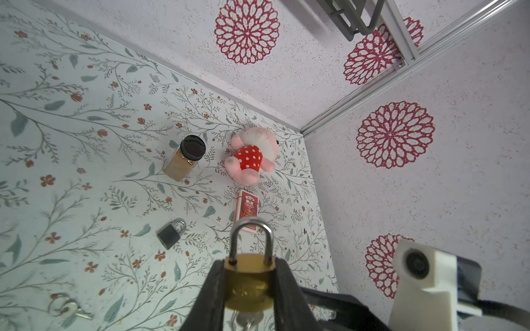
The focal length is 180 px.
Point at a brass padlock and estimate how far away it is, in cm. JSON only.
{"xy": [249, 269], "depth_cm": 8.2}
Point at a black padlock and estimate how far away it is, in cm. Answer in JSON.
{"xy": [168, 235], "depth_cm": 33.6}
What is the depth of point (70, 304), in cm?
24.2
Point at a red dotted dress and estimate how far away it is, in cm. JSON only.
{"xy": [249, 155], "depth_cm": 46.8}
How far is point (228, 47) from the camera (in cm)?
51.9
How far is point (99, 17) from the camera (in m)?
0.424
